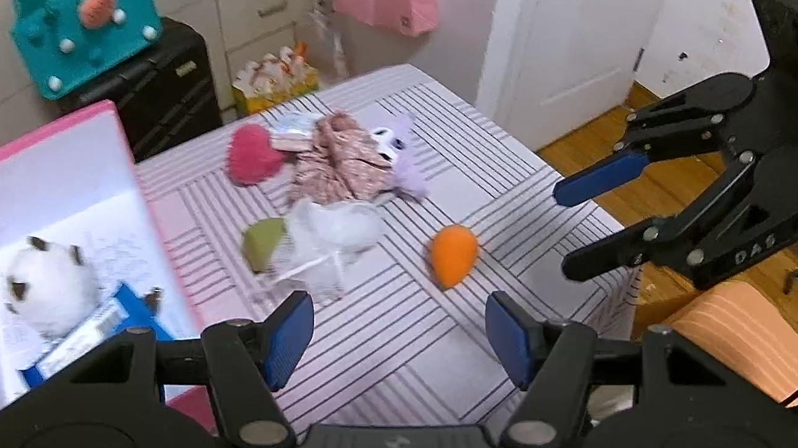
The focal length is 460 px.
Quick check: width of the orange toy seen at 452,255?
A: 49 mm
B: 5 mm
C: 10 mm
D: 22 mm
A
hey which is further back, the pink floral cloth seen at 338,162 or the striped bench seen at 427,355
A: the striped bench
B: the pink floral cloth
B
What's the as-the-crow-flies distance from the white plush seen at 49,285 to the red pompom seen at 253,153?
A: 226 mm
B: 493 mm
A
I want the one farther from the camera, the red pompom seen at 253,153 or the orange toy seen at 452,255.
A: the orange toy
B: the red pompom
B
